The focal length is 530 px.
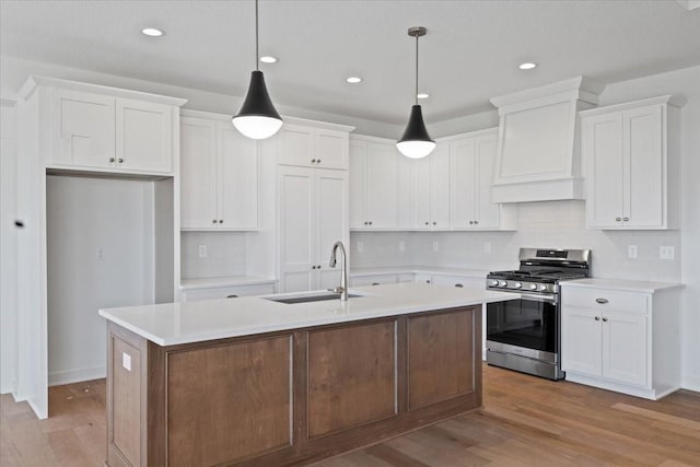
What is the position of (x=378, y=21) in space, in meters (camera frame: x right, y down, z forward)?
(0.19, -1.36, 3.38)

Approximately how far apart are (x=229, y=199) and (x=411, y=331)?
230cm

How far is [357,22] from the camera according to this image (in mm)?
3396

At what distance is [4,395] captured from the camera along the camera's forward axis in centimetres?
427

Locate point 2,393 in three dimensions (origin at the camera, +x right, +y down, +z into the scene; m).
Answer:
(-2.85, 1.31, 4.31)

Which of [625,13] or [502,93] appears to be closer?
[625,13]

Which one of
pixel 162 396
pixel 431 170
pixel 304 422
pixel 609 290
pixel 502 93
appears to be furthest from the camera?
pixel 431 170

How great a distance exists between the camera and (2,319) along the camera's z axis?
4.29m

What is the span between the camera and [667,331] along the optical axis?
14.0 ft

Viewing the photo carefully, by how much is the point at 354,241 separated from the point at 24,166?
347cm

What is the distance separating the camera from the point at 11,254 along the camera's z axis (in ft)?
14.1

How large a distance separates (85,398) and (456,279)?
365 centimetres

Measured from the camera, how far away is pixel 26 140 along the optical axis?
162 inches

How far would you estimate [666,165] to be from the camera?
4219 millimetres

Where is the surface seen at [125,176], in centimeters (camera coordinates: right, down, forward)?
(-191, -48, 447)

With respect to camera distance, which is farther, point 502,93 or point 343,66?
point 502,93

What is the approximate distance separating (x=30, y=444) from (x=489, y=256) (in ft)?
15.1

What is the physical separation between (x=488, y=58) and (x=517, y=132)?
1255mm

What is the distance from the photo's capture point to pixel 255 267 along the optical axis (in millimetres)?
5227

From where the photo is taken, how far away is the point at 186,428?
2.52 meters

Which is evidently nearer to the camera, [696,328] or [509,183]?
[696,328]

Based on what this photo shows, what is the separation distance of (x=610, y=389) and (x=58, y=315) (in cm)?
470

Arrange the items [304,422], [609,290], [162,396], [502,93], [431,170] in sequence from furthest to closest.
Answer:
[431,170], [502,93], [609,290], [304,422], [162,396]
